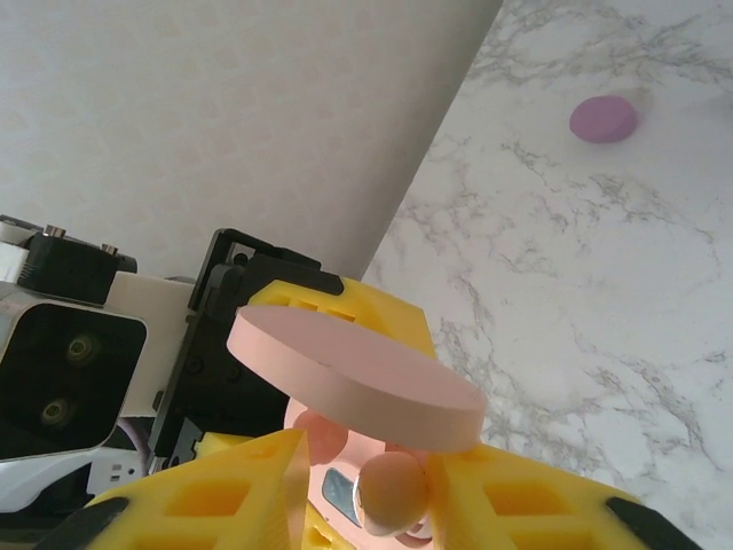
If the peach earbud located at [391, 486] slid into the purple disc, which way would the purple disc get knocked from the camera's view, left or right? Right
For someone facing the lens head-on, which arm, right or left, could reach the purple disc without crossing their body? Left
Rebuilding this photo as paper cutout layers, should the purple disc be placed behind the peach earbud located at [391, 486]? Yes
